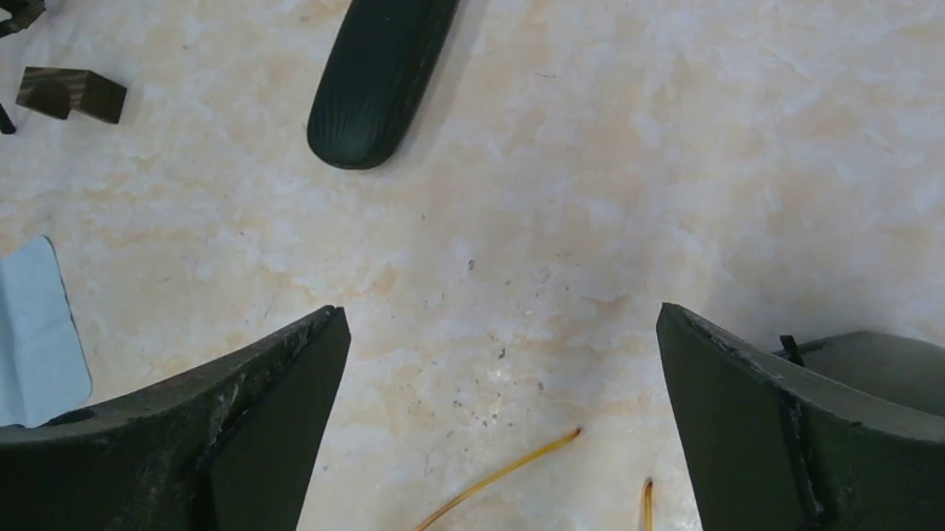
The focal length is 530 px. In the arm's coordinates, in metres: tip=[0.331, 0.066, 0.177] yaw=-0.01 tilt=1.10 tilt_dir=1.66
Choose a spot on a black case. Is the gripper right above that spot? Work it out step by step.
Black case: pixel (388, 45)
Spot straight below the gripper: (558, 340)
Gap right in the image: about -0.098 m
Gap up in the image: about 0.177 m
Image right, in the arm's axes = (cos(yaw), sin(yaw)) = (cos(-0.01), sin(-0.01)) = (1.000, -0.010)
Image up, in the arm's axes = (-sin(yaw), cos(yaw)) = (0.010, 1.000)
Move = gap right * image right + gap up * image up = -0.098 * (1.000, -0.010) + 0.177 * (0.010, 1.000) = (-0.096, 0.178) m
Target = tip + move = (0.331, 0.066) + (-0.096, 0.178) = (0.235, 0.244) m
Distance to move = sqrt((-0.096)^2 + 0.178^2) = 0.202 m
Lined up (within 0.02 m)? 0.202 >= 0.02, so no
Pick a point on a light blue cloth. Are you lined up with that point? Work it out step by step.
Light blue cloth: pixel (44, 373)
Spot straight below the gripper: (558, 340)
Gap right in the image: about -0.368 m
Gap up in the image: about -0.021 m
Image right, in the arm's axes = (cos(yaw), sin(yaw)) = (cos(-0.01), sin(-0.01)) = (1.000, -0.010)
Image up, in the arm's axes = (-sin(yaw), cos(yaw)) = (0.010, 1.000)
Move = gap right * image right + gap up * image up = -0.368 * (1.000, -0.010) + (-0.021) * (0.010, 1.000) = (-0.368, -0.017) m
Target = tip + move = (0.331, 0.066) + (-0.368, -0.017) = (-0.037, 0.049) m
Distance to move = sqrt((-0.368)^2 + (-0.017)^2) = 0.368 m
Lined up (within 0.02 m)? 0.368 >= 0.02, so no
